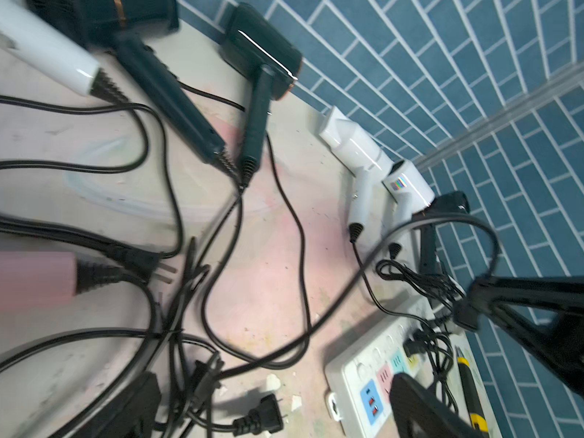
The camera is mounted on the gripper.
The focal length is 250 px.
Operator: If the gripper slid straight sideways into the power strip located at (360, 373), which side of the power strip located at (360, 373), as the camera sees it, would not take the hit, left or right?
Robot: Right.
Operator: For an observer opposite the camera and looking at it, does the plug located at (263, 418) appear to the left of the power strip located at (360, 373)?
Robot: No.
